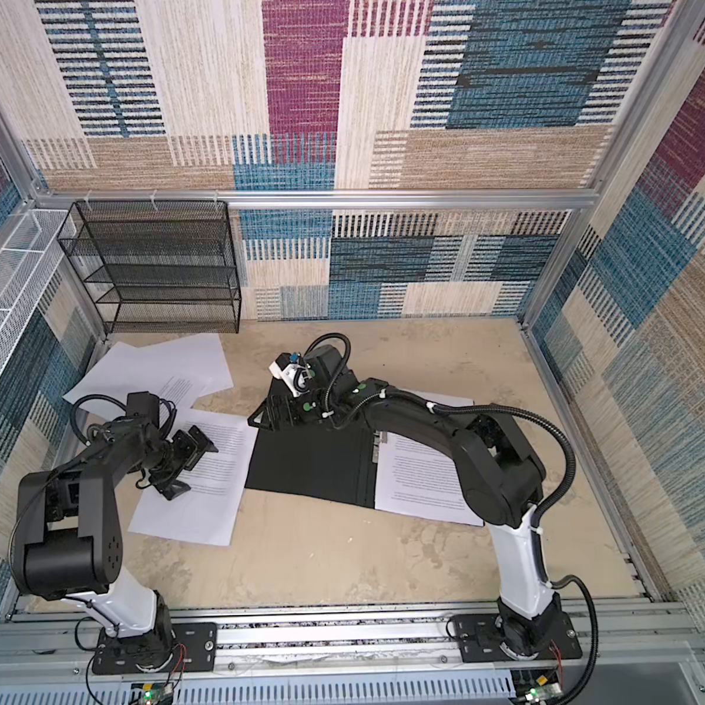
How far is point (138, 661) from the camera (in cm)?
68.6
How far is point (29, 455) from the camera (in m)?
0.937
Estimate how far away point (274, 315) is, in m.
1.260
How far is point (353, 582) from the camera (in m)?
0.814
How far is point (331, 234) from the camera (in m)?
1.073
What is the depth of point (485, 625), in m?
0.771
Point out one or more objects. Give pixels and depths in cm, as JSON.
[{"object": "black wire mesh shelf", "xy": [145, 267], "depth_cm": 112.1}]
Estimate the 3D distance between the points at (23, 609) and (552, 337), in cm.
131.8
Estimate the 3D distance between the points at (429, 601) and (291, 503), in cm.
31.0
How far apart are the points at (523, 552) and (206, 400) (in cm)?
72.9
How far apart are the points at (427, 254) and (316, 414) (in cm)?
55.9
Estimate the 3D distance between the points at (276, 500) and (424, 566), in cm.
30.9
